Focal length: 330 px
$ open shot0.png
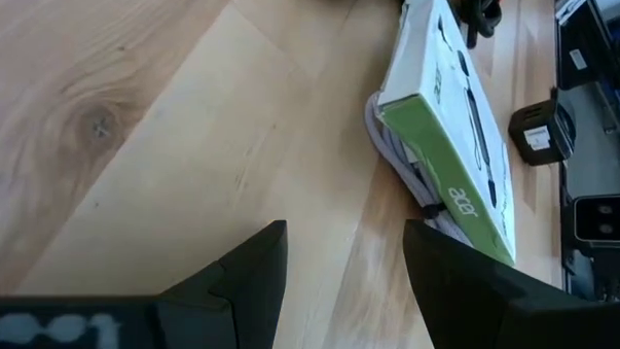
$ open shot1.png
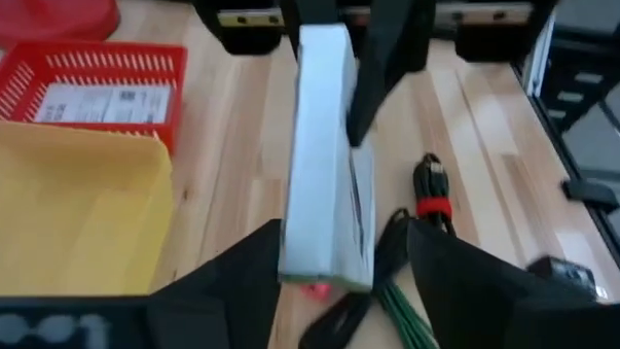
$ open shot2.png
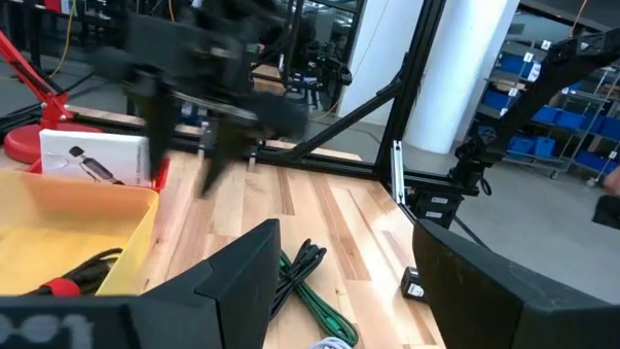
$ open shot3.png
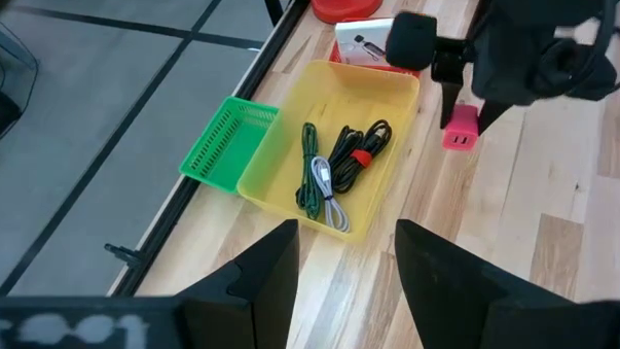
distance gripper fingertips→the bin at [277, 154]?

0.428 meters.

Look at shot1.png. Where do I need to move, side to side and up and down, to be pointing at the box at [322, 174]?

0.009 meters to the left; 0.022 meters up.

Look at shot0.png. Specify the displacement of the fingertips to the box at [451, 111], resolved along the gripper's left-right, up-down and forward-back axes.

0.040 meters to the right; 0.036 meters up; 0.029 meters forward.

